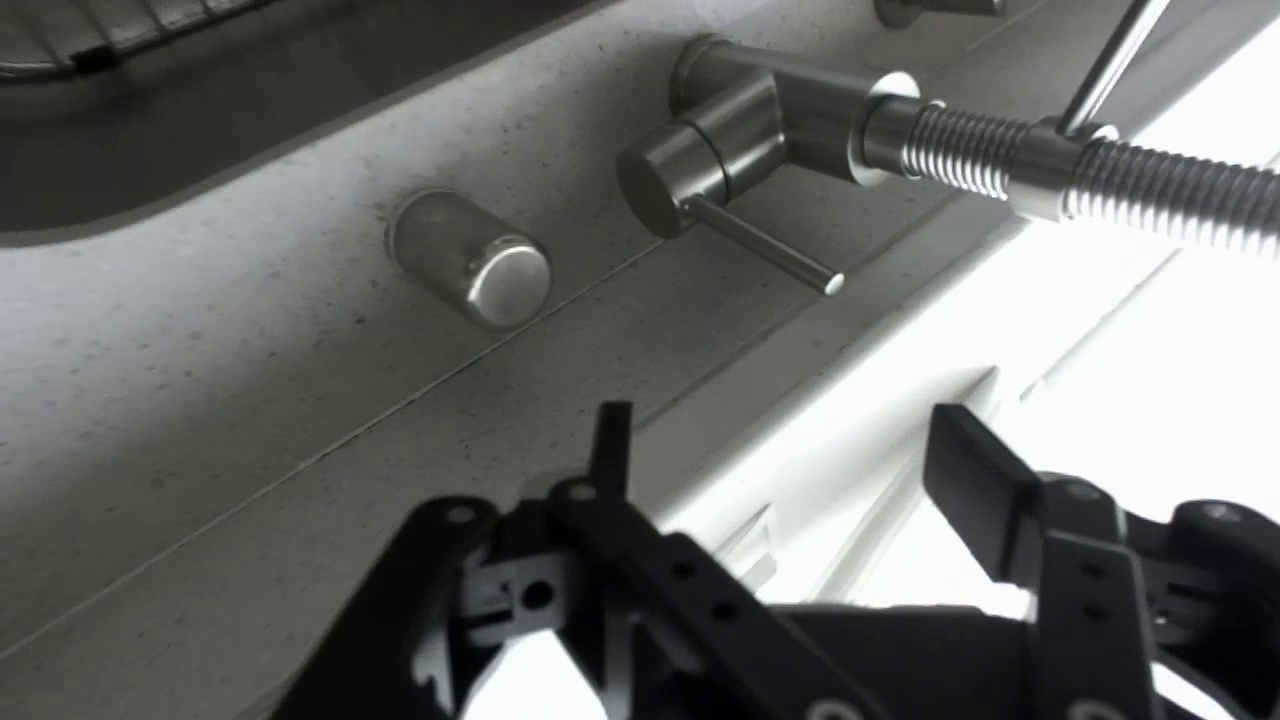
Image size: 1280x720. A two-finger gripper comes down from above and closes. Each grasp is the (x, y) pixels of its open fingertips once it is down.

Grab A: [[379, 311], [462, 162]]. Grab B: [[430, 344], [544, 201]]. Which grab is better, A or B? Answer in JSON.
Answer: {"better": "B", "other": "slips"}

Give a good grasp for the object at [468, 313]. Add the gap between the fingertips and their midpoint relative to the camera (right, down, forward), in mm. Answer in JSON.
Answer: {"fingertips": [[428, 321], [516, 199]], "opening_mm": 63, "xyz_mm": [-72, -43, 307]}

